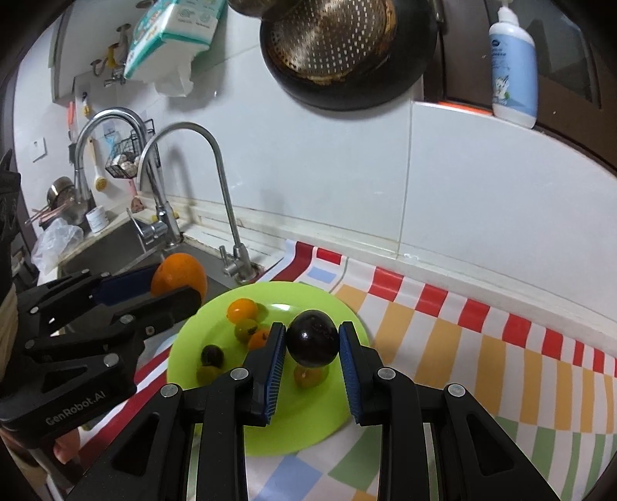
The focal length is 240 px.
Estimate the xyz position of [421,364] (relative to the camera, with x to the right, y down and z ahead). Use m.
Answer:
(0.119, 0.108, 0.224)

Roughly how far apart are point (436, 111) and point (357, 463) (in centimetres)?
35.1

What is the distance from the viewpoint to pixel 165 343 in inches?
10.52

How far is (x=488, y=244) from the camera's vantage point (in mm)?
235

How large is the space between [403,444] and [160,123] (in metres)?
0.74

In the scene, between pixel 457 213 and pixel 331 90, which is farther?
pixel 457 213

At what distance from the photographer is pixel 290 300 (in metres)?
0.30

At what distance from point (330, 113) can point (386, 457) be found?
32.5 cm

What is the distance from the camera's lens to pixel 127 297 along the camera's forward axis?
12.5cm

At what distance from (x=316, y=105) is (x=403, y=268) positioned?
24.5 centimetres

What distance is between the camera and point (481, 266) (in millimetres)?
254

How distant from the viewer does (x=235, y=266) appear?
35.5 centimetres

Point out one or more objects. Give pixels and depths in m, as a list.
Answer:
- striped cloth [482,347]: 0.225 m
- green plate [309,416]: 0.179 m
- dark plum [312,343]: 0.107 m

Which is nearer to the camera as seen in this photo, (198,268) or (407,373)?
(198,268)

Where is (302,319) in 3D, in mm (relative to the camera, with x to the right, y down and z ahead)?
(-5, 26, 114)

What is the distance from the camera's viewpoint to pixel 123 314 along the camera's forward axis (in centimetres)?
8.7

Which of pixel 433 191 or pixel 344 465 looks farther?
pixel 433 191

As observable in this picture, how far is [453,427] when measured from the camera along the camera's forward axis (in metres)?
0.05
